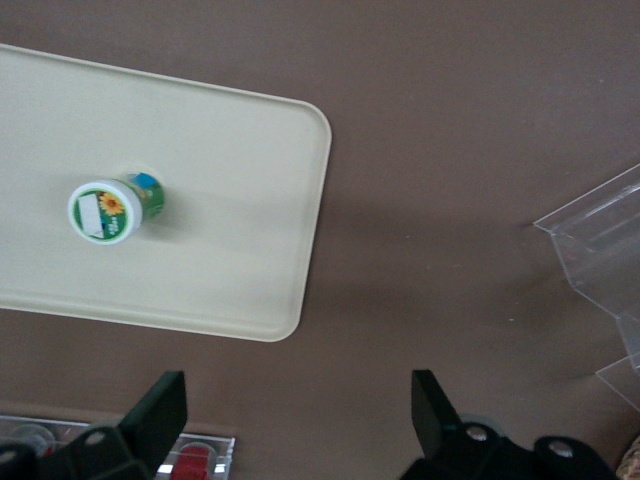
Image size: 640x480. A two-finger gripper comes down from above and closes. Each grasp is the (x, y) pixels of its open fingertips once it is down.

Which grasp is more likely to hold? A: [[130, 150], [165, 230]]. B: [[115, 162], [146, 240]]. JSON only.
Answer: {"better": "B", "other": "slips"}

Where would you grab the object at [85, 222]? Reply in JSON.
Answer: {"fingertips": [[92, 168], [140, 242]]}

